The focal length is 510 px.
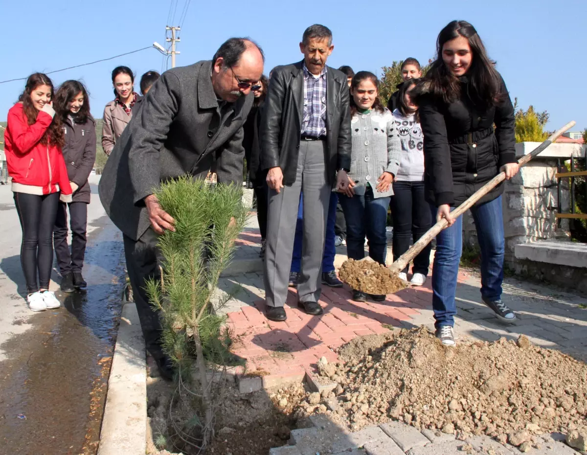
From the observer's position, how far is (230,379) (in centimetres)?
302

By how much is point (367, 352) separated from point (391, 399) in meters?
0.57

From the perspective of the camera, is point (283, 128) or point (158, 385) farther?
point (283, 128)

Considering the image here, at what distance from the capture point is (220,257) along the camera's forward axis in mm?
2656

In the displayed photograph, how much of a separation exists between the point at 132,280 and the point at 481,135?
101 inches

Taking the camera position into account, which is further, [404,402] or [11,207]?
[11,207]

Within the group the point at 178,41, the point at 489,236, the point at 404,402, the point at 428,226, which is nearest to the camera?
the point at 404,402

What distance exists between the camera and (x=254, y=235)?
873 cm

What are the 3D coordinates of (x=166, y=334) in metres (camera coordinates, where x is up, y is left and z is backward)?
(-0.56, 0.67, -2.66)

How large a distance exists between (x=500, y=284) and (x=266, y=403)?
2203 millimetres

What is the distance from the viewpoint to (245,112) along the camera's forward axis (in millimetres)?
3209

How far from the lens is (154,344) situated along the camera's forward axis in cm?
312

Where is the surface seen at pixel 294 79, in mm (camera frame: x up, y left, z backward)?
(1196, -6, -4086)

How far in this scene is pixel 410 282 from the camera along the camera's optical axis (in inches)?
206

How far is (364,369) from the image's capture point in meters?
2.95

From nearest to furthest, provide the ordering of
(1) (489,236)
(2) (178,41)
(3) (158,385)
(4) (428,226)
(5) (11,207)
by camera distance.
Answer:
(3) (158,385) → (1) (489,236) → (4) (428,226) → (5) (11,207) → (2) (178,41)

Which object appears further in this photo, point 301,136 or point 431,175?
point 301,136

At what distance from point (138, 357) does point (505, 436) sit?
2.18 m

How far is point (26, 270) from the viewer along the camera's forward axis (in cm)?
466

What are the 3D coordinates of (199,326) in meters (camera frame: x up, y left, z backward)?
(-0.53, 0.50, -2.70)

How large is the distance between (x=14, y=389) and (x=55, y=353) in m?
0.57

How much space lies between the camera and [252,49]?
8.95ft

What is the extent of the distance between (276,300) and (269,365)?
997 mm
